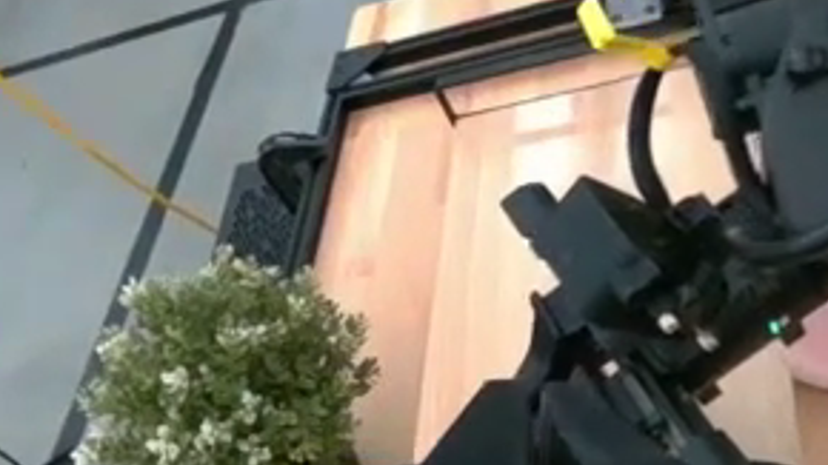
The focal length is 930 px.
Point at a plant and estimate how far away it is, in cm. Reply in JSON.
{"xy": [238, 375], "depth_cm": 52.8}
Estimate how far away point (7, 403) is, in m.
2.215
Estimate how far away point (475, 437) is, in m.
0.087
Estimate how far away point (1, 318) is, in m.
2.439
